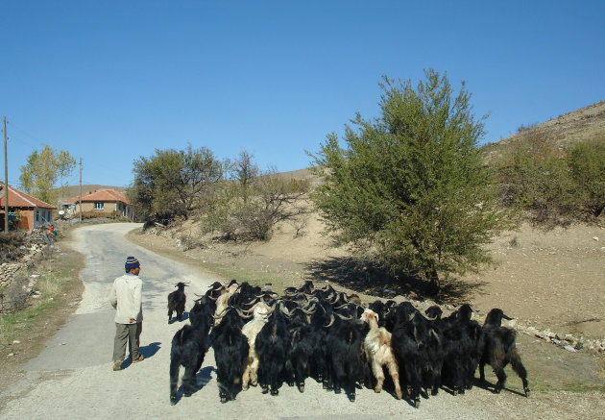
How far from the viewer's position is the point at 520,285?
58.6 ft

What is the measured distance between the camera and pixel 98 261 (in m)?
23.5

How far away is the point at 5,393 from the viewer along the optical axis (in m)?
6.48

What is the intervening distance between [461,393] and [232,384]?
3.44 metres

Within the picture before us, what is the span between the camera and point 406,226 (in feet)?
53.5

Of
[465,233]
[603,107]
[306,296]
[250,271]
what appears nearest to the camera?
[306,296]

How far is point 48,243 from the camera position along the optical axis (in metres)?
29.1

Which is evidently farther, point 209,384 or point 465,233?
point 465,233

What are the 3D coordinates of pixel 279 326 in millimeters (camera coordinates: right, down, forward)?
(-347, 1788, 6754)

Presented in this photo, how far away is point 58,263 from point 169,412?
64.8 ft

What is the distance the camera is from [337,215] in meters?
19.6

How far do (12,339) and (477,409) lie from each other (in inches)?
365

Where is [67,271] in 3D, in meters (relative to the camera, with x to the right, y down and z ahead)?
(-10.71, 2.80, 20.02)

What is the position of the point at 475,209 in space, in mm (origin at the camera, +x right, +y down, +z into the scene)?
(6345, -35, 16062)

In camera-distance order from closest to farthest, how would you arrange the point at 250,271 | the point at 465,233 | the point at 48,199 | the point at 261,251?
1. the point at 465,233
2. the point at 250,271
3. the point at 261,251
4. the point at 48,199

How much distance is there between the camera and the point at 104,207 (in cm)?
7438

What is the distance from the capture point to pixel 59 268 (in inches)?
819

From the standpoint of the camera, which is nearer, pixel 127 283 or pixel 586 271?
pixel 127 283

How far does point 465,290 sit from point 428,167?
5.66 m

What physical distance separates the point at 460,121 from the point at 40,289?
1667cm

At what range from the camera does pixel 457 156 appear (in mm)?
16734

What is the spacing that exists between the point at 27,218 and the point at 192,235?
19.6 metres

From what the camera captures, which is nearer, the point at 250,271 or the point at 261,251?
the point at 250,271
